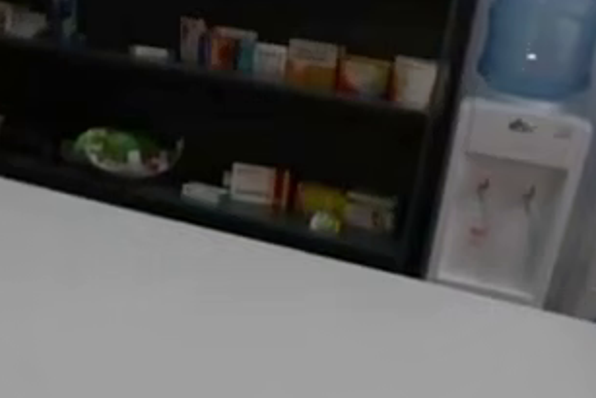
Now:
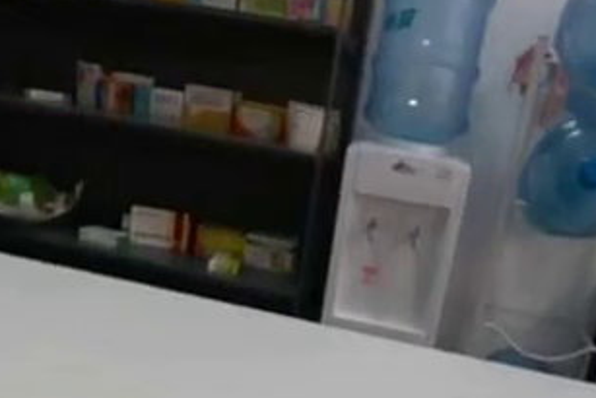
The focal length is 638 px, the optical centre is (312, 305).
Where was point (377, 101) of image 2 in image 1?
[493, 56]
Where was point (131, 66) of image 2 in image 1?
[236, 23]
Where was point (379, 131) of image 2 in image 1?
[493, 87]
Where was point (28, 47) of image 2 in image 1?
[133, 3]
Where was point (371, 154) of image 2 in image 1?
[486, 112]
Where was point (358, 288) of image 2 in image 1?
[464, 249]
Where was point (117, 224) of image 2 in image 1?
[218, 181]
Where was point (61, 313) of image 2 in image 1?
[228, 277]
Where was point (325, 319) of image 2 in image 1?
[429, 279]
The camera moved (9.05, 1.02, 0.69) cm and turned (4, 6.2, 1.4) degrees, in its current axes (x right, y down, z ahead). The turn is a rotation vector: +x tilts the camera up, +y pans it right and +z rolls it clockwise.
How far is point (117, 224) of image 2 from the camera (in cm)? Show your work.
Same point in image 1: (218, 181)
Lens distortion: small
With the camera's turn undone = (218, 181) rotated by (-4, -6.2, -1.4) degrees = (145, 228)
Disparity in x = 145 - 117 = 28 px
Pixels from centre = 145 - 312 = -167 px
Depth = (focal length × move right - pixels from centre × move ahead) / disparity = (638 × 9.05 - (-167) × 0.69) / 28 = (5773.9 - (-115.23)) / 28 = 5889.13 / 28 = 210.3 cm
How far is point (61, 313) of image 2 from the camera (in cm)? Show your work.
Same point in image 1: (228, 277)
Lens distortion: small
With the camera's turn undone = (228, 277) rotated by (-4, -6.2, -1.4) degrees = (156, 324)
Disparity in x = 156 - 61 = 95 px
Pixels from centre = 156 - 312 = -156 px
Depth = (focal length × move right - pixels from centre × move ahead) / disparity = (638 × 9.05 - (-156) × 0.69) / 95 = (5773.9 - (-107.64)) / 95 = 5881.54 / 95 = 61.9 cm
